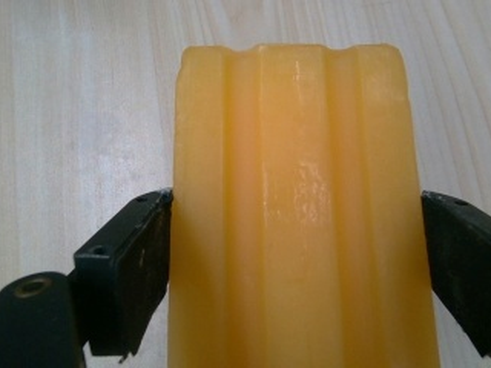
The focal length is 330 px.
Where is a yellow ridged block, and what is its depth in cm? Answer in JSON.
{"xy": [299, 275], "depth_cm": 7.5}
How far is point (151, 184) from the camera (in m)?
0.184
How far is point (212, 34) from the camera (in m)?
0.203
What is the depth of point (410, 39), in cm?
20.3
